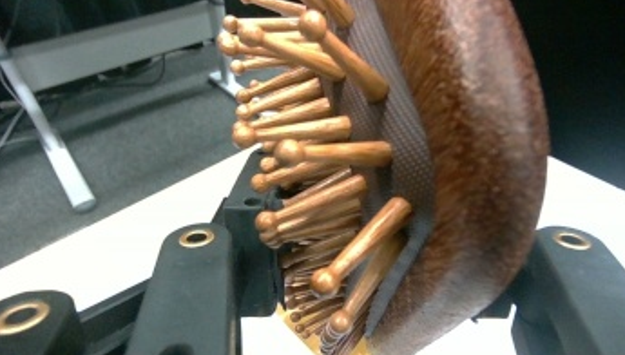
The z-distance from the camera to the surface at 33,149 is 5 ft.
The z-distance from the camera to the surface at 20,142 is 5 ft.
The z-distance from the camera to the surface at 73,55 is 5 ft.
